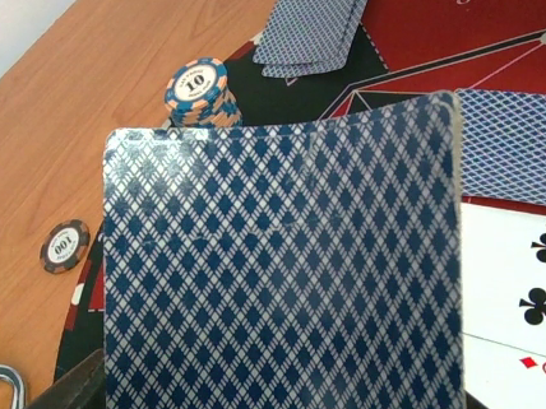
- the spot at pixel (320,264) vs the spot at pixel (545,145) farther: the spot at pixel (545,145)
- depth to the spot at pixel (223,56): 37 cm
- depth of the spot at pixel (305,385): 7 cm
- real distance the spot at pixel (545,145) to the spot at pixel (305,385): 22 cm
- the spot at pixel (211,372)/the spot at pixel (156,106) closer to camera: the spot at pixel (211,372)
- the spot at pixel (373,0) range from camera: 34 cm
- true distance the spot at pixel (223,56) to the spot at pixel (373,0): 11 cm
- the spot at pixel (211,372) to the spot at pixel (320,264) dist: 2 cm
